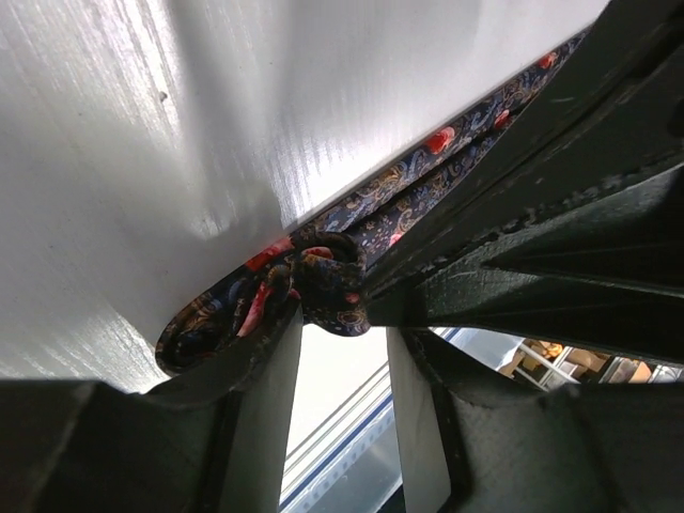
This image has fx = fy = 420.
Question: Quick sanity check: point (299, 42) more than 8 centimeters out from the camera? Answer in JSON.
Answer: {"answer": true}

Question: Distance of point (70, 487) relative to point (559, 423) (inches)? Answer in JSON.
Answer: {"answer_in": 1.7}

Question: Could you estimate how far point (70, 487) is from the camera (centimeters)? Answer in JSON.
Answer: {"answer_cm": 3.4}

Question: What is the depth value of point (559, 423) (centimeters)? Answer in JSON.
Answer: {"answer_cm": 3.7}

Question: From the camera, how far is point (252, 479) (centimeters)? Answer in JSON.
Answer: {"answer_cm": 8.1}

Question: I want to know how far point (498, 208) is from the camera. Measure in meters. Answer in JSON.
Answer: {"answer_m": 0.076}

